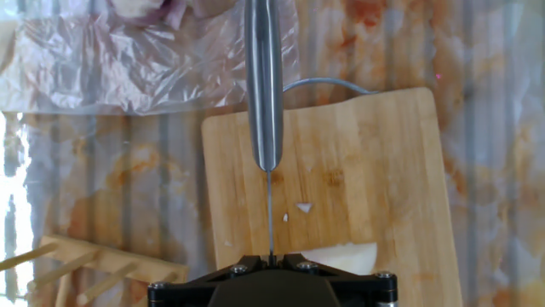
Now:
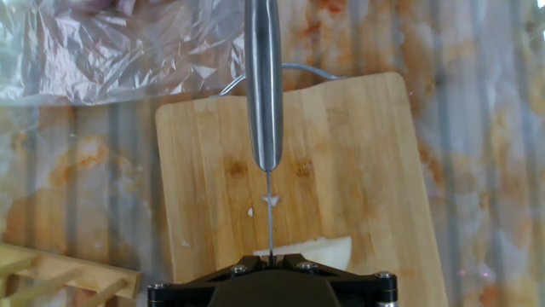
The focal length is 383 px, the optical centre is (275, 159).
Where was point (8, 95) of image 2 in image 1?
[68, 104]
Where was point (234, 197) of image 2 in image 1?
[271, 203]
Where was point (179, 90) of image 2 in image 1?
[222, 103]
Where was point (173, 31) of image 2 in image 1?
[217, 46]
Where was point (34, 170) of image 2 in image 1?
[93, 173]
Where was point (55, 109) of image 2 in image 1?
[111, 118]
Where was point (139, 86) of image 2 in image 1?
[187, 99]
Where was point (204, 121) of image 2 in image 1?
[245, 133]
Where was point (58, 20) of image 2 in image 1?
[113, 35]
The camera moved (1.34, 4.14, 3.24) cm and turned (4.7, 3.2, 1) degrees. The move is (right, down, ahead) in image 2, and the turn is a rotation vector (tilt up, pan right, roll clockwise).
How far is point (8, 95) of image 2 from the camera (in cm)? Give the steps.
Match in image 1: (68, 104)
Lens distortion: small
Without the rotation = (68, 104) rotated by (-4.7, -3.2, -1) degrees = (41, 138)
Shift in y = 138 - 95 = 43 px
Pixels from centre = 138 - 159 = -21 px
Depth = (focal length * move down - pixels from centre * move ahead) / shift = (383 * 4.14 - (-21) * 3.24) / 43 = (1585.62 - (-68.04)) / 43 = 1653.66 / 43 = 38.5 cm
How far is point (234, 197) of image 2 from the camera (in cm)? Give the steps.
Match in image 1: (271, 203)
Lens distortion: small
Without the rotation = (271, 203) rotated by (-4.7, -3.2, -1) degrees = (250, 236)
Shift in y = 236 - 197 = 39 px
Pixels from centre = 236 - 159 = 77 px
Depth = (focal length * move down - pixels from centre * move ahead) / shift = (383 * 4.14 - 77 * 3.24) / 39 = (1585.62 - 249.48) / 39 = 1336.14 / 39 = 34.3 cm
